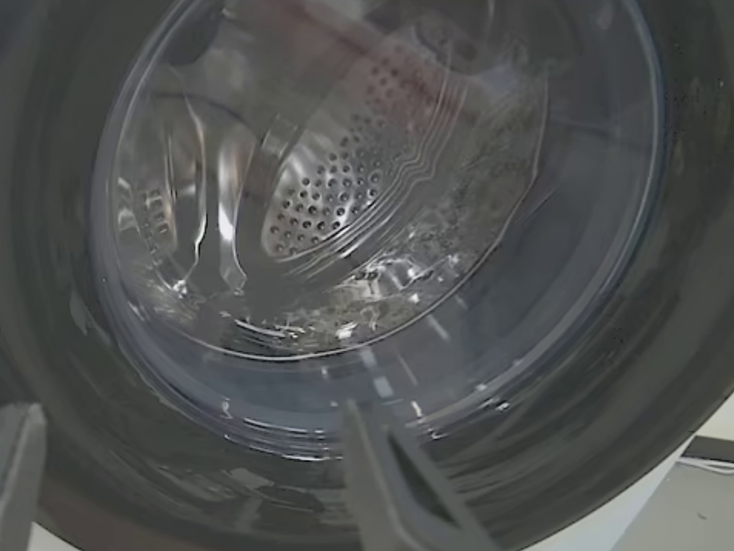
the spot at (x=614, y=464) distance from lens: 499mm
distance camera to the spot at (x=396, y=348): 473mm
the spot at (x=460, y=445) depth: 470mm
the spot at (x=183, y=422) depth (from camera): 405mm
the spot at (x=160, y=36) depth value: 328mm
